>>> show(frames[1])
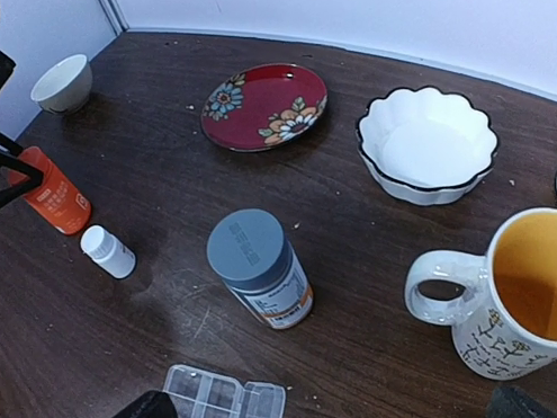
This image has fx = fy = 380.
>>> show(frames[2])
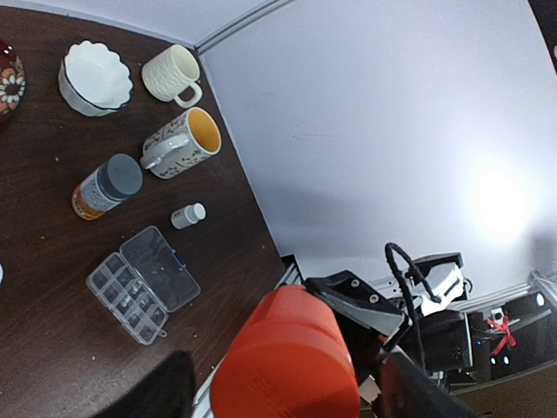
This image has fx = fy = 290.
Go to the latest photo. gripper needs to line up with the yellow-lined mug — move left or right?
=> Left
